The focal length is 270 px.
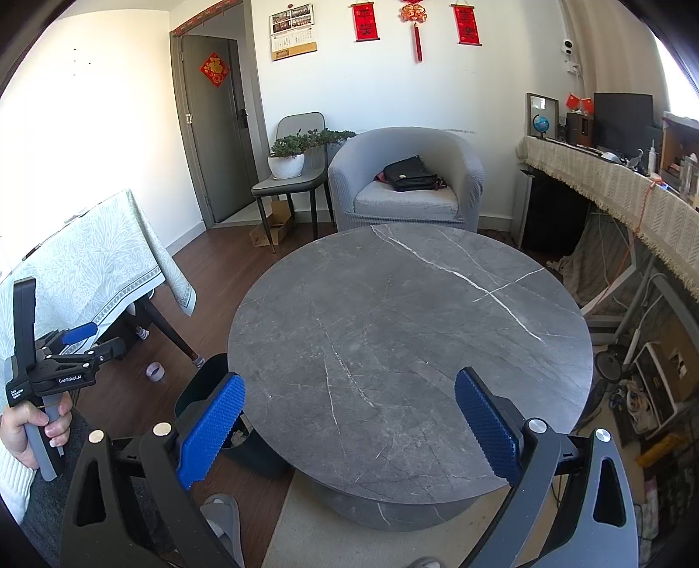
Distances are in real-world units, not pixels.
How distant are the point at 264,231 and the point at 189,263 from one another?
23.97 inches

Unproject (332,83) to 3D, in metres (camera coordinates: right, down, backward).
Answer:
(-0.106, -1.333, -1.305)

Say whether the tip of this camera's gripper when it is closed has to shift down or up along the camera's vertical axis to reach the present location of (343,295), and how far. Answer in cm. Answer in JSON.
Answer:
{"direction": "up", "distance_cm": 3.6}

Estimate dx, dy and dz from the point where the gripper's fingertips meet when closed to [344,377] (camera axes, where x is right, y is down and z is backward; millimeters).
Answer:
(-5, 43, -121)

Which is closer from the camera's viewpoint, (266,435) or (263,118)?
(266,435)

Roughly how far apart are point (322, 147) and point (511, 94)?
1263 mm

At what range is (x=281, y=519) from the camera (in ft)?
1.59

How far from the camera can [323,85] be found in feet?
4.34

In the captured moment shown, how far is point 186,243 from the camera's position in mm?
2038

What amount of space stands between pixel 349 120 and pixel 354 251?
4.709 feet

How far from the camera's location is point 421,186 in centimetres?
122.2

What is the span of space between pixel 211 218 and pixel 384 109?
1811 mm

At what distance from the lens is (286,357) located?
27.7cm

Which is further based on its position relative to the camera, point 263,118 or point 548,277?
point 263,118

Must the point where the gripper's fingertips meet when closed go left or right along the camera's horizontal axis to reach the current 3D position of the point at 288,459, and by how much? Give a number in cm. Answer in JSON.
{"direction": "left", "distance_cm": 5.0}

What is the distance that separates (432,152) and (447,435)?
148.4 centimetres

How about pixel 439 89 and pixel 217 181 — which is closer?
pixel 439 89

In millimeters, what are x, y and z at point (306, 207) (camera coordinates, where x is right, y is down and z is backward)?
(-313, -647, -1906)

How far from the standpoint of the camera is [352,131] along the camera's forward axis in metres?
1.49

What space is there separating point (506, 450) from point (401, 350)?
207 mm

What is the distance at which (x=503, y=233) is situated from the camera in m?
1.58

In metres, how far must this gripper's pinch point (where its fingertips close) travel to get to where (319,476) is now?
0.12

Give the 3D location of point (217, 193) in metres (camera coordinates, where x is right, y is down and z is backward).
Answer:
(-1.276, -0.983, -2.255)

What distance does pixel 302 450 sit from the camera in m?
0.19

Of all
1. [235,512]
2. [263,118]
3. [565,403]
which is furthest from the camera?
[263,118]

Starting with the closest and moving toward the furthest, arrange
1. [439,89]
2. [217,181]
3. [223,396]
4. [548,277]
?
1. [223,396]
2. [548,277]
3. [439,89]
4. [217,181]

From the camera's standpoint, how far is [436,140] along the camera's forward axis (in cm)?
126.9
